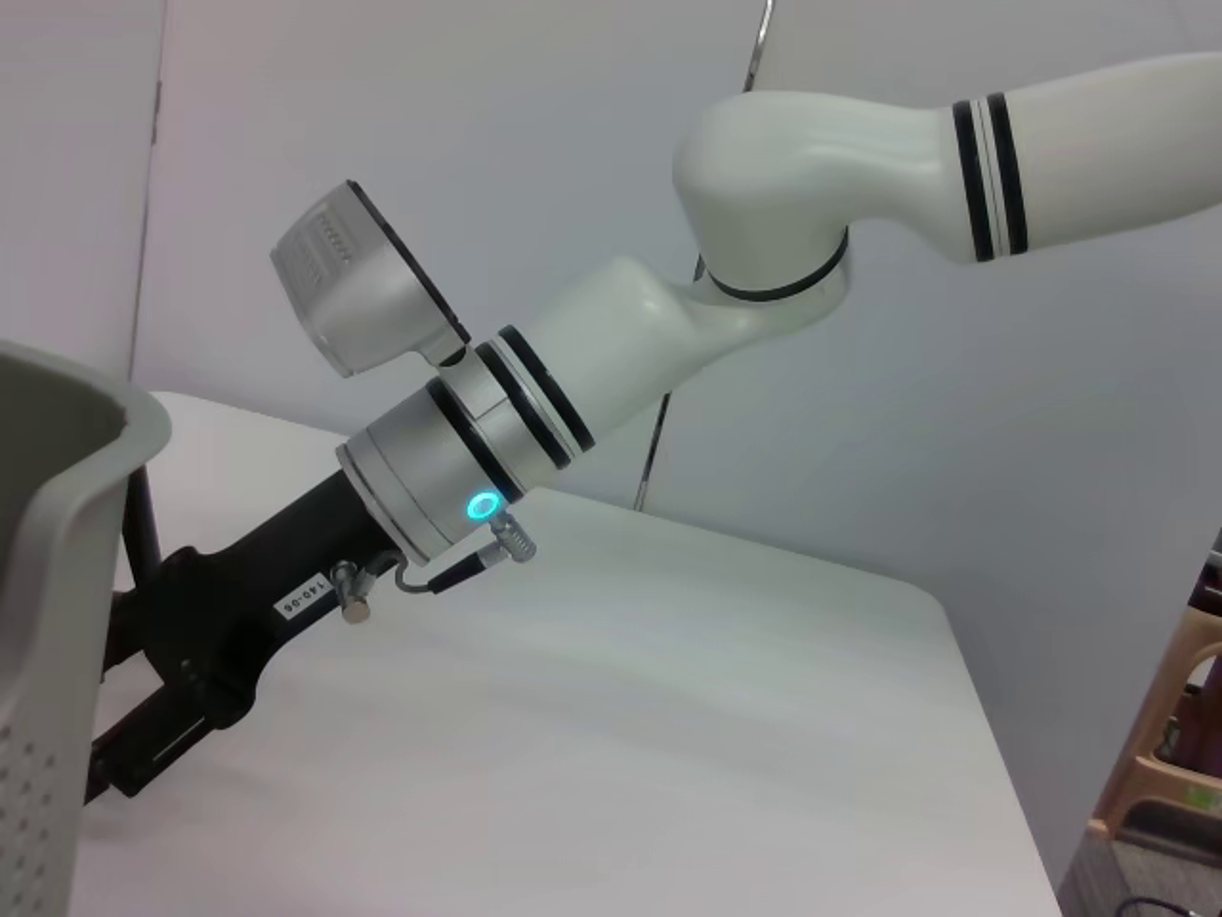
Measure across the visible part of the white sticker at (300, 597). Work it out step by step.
Physical size ≈ 2.0 cm
Endpoints: (282, 611), (327, 579)
Size in pixels = √((327 − 282)² + (611 − 579)²) = 55 px
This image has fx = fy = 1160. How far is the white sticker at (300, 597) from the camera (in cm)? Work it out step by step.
Distance from the camera = focal length × physical size / size in pixels = 1160 × 2.0 / 55 = 42.2 cm
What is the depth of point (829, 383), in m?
0.792
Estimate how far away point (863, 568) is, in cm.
82.7
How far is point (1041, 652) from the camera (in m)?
0.832
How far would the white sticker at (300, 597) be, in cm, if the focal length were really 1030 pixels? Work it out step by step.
Distance from the camera = focal length × physical size / size in pixels = 1030 × 2.0 / 55 = 37.5 cm
